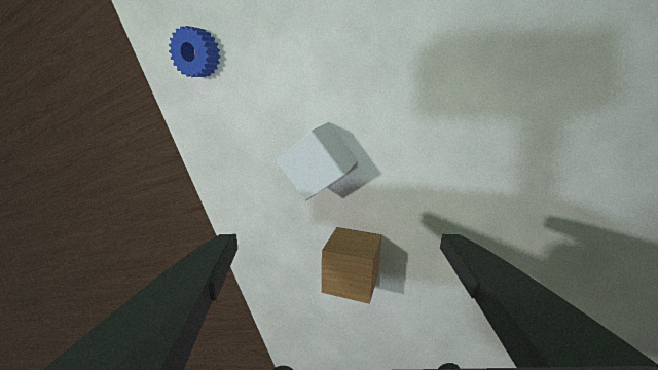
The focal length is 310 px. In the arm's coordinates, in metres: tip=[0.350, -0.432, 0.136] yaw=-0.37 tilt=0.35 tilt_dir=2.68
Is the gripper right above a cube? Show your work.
Cube: at (351, 264)
Going straight down, the gripper lands at: (383, 166)
Error right in the picture ≈ -0.013 m
Error up in the picture ≈ -0.071 m
Picture right, in the arm's axes = (cos(yaw), sin(yaw)) = (cos(-0.37), sin(-0.37)) = (0.932, -0.362)
Picture up, in the arm's axes = (-sin(yaw), cos(yaw)) = (0.362, 0.932)
Move = error right × picture right + error up × picture up = -0.013 × (0.932, -0.362) + (-0.071) × (0.362, 0.932) = (-0.038, -0.061) m
Goal = tip + move = (0.350, -0.432) + (-0.038, -0.061) = (0.312, -0.493) m
Length of the move = √((-0.038)² + (-0.061)²) = 0.072 m
Lined up (within 0.02 m)? 0.072 ≥ 0.02, so no
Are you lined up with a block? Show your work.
Block: at (316, 160)
Going straight down, the gripper lands at: (383, 166)
Error right in the picture ≈ -0.044 m
Error up in the picture ≈ 0.010 m
Picture right, in the arm's axes = (cos(yaw), sin(yaw)) = (cos(-0.37), sin(-0.37)) = (0.932, -0.362)
Picture up, in the arm's axes = (-sin(yaw), cos(yaw)) = (0.362, 0.932)
Move = error right × picture right + error up × picture up = -0.044 × (0.932, -0.362) + 0.010 × (0.362, 0.932) = (-0.037, 0.025) m
Goal = tip + move = (0.350, -0.432) + (-0.037, 0.025) = (0.313, -0.407) m
Length of the move = √((-0.037)² + 0.025²) = 0.045 m
Lined up (within 0.02 m)? 0.045 ≥ 0.02, so no
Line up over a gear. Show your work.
Gear: at (187, 53)
Going straight down, the gripper lands at: (383, 166)
Error right in the picture ≈ -0.171 m
Error up in the picture ≈ 0.083 m
Picture right, in the arm's axes = (cos(yaw), sin(yaw)) = (cos(-0.37), sin(-0.37)) = (0.932, -0.362)
Picture up, in the arm's axes = (-sin(yaw), cos(yaw)) = (0.362, 0.932)
Move = error right × picture right + error up × picture up = -0.171 × (0.932, -0.362) + 0.083 × (0.362, 0.932) = (-0.129, 0.139) m
Goal = tip + move = (0.350, -0.432) + (-0.129, 0.139) = (0.221, -0.293) m
Length of the move = √((-0.129)² + 0.139²) = 0.190 m
Lined up to begin with (within 0.02 m)? 0.190 ≥ 0.02, so no
